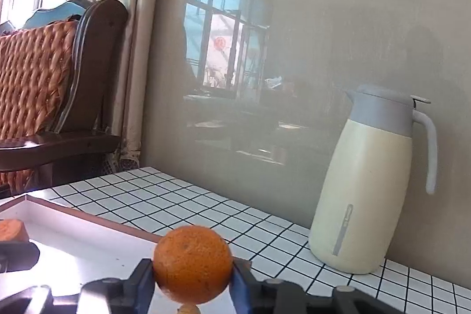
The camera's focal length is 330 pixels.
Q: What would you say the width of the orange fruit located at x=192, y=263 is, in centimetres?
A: Approximately 3.3 cm.
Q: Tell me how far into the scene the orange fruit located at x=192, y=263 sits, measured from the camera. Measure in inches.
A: About 5.1 in from the camera.
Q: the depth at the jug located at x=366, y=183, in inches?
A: It's 15.8 in away.
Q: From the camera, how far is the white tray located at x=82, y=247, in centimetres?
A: Maybe 40.9 cm.
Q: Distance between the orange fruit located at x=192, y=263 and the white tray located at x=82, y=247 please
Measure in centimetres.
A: Straight line: 31.8 cm.
